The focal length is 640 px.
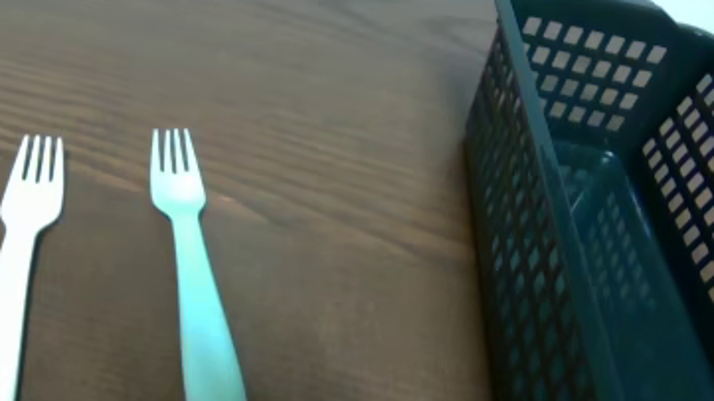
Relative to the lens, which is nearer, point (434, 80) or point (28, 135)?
point (28, 135)

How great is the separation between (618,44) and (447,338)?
0.669 feet

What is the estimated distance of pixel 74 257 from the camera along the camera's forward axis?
26.5cm

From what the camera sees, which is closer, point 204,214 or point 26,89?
point 204,214

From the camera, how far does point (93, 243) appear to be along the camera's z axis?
0.895 feet

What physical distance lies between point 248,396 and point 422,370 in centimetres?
7.6

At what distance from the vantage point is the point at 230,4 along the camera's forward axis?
461 mm

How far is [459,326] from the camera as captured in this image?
0.297 m

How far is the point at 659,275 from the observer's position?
0.349 meters

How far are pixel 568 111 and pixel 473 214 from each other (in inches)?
4.00

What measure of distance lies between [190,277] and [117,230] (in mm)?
44

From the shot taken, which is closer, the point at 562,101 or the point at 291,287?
the point at 291,287

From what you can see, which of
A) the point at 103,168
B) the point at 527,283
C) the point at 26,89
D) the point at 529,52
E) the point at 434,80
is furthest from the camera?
the point at 434,80

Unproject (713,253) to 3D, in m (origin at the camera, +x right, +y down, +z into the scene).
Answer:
(0.165, 0.025, 0.328)

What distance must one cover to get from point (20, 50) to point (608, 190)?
1.163 ft

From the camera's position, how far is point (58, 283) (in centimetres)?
25.3

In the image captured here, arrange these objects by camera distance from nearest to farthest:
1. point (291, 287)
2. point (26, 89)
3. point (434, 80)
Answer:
point (291, 287) < point (26, 89) < point (434, 80)

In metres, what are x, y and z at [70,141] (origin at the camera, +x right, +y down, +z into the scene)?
(-0.149, -0.031, 0.316)

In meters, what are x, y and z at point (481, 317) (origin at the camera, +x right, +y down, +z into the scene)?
(0.056, 0.054, 0.306)

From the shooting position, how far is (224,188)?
32.1 centimetres

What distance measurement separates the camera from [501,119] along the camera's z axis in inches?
13.00

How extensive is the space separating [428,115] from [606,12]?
113mm

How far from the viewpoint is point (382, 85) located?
43.1 cm
